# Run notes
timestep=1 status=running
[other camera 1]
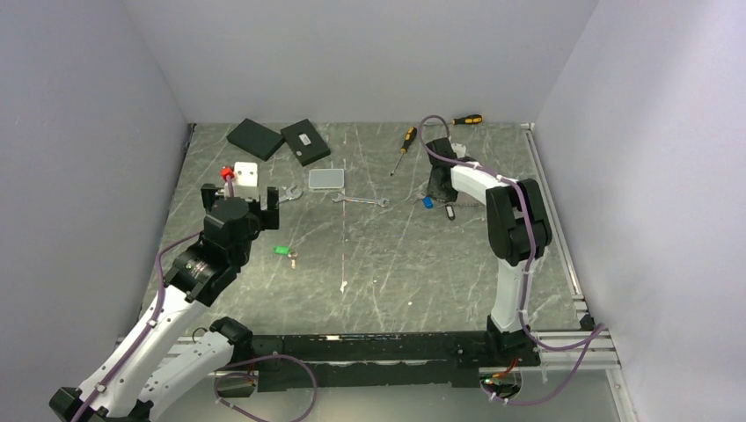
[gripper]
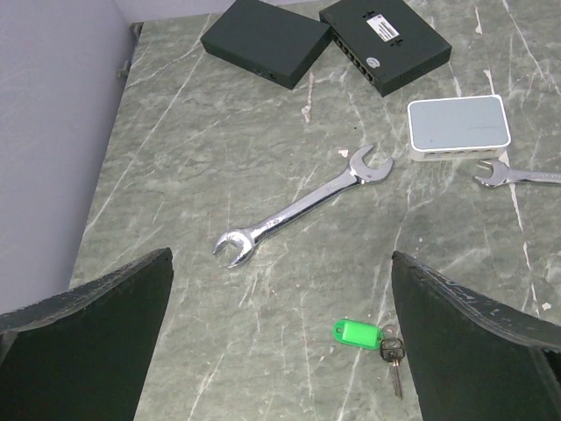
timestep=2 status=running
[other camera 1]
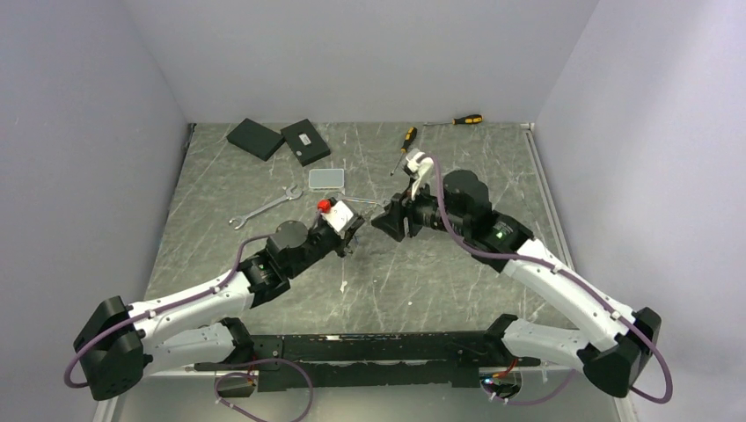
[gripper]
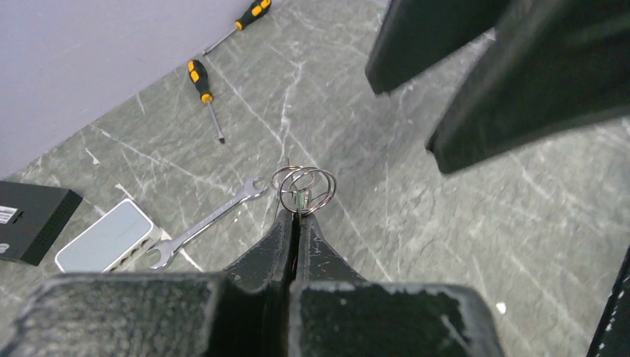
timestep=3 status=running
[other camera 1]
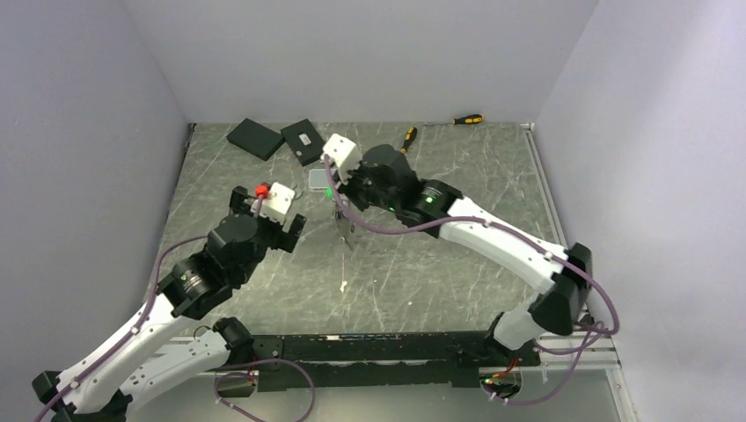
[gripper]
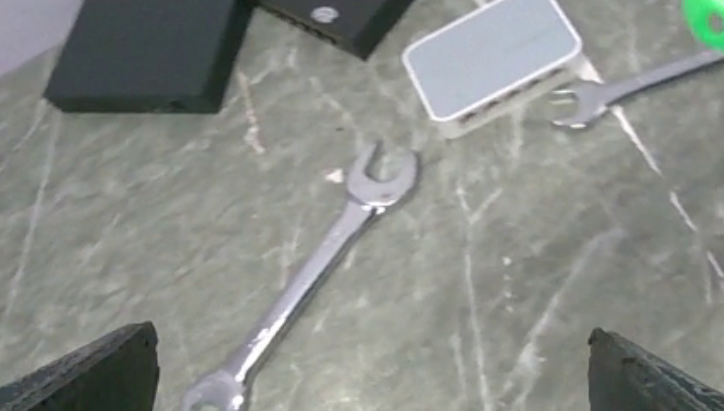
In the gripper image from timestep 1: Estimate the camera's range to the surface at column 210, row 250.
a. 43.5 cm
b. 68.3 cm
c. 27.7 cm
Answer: a. 43.5 cm
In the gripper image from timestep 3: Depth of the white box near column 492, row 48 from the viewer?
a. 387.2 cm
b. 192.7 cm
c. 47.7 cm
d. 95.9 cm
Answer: c. 47.7 cm
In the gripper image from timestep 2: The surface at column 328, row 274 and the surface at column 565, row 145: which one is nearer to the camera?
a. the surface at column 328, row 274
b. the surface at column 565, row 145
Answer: a. the surface at column 328, row 274
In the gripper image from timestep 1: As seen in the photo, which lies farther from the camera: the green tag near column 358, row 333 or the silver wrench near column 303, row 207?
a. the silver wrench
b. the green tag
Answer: a. the silver wrench
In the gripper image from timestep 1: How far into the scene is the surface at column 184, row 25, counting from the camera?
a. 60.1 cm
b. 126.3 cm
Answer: a. 60.1 cm
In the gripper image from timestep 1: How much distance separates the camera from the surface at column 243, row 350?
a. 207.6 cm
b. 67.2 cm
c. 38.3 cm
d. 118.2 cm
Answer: c. 38.3 cm
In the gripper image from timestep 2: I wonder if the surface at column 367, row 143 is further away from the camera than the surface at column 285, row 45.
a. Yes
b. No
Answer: b. No
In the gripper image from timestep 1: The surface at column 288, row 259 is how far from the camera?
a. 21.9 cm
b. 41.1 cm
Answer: b. 41.1 cm
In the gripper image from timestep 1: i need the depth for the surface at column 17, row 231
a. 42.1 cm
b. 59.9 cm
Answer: a. 42.1 cm
